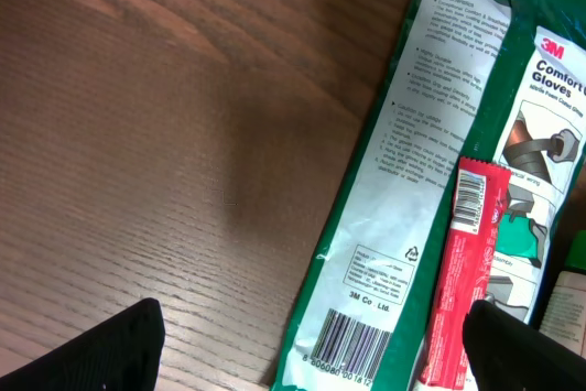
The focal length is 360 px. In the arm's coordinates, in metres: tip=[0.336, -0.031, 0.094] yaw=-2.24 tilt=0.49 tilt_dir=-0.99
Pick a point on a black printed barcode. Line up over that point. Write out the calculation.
Black printed barcode: pixel (350, 345)
Going straight down, the gripper lands at: (279, 254)
Gap right in the picture ≈ 0.037 m
Gap up in the picture ≈ -0.047 m
Picture right, in the arm's axes = (cos(yaw), sin(yaw)) = (cos(-2.24), sin(-2.24)) = (-0.620, -0.784)
Picture up, in the arm's axes = (-sin(yaw), cos(yaw)) = (0.784, -0.620)
Move = gap right × picture right + gap up × picture up = 0.037 × (-0.620, -0.784) + (-0.047) × (0.784, -0.620) = (-0.060, 0.000) m
Target = tip + move = (0.336, -0.031) + (-0.060, 0.000) = (0.276, -0.031) m
Length of the move = √((-0.060)² + 0.000²) = 0.060 m
Lined up before moving (within 0.02 m)? 0.060 ≥ 0.02, so no
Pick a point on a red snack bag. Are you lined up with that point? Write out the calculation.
Red snack bag: pixel (483, 177)
Going straight down, the gripper lands at: (279, 254)
Gap right in the picture ≈ 0.110 m
Gap up in the picture ≈ 0.043 m
Picture right, in the arm's axes = (cos(yaw), sin(yaw)) = (cos(-2.24), sin(-2.24)) = (-0.620, -0.784)
Picture up, in the arm's axes = (-sin(yaw), cos(yaw)) = (0.784, -0.620)
Move = gap right × picture right + gap up × picture up = 0.110 × (-0.620, -0.784) + 0.043 × (0.784, -0.620) = (-0.034, -0.113) m
Target = tip + move = (0.336, -0.031) + (-0.034, -0.113) = (0.302, -0.144) m
Length of the move = √((-0.034)² + (-0.113)²) = 0.118 m
Lined up (within 0.02 m)? 0.118 ≥ 0.02, so no
